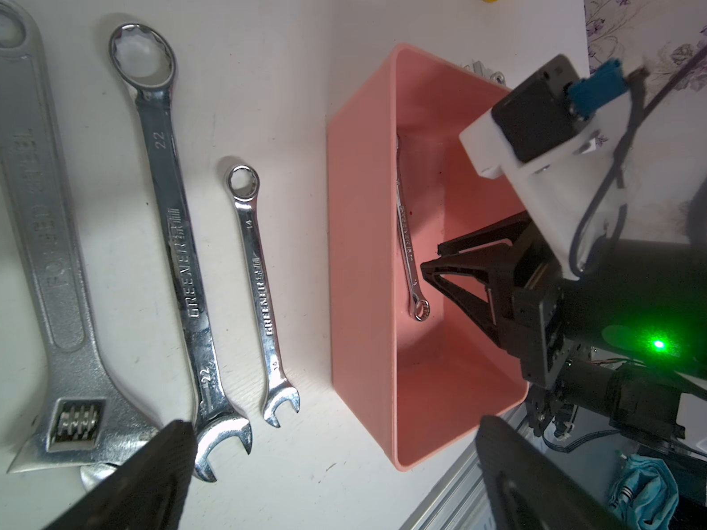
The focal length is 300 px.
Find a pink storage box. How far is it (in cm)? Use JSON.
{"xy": [419, 376], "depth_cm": 28.0}
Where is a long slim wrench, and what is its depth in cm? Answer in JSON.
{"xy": [282, 391], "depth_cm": 22.2}
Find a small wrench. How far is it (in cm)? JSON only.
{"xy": [419, 306], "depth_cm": 29.0}
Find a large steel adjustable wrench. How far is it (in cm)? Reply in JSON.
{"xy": [93, 428], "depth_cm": 15.8}
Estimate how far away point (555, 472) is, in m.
0.069
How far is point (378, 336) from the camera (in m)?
0.181
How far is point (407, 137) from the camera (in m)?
0.272
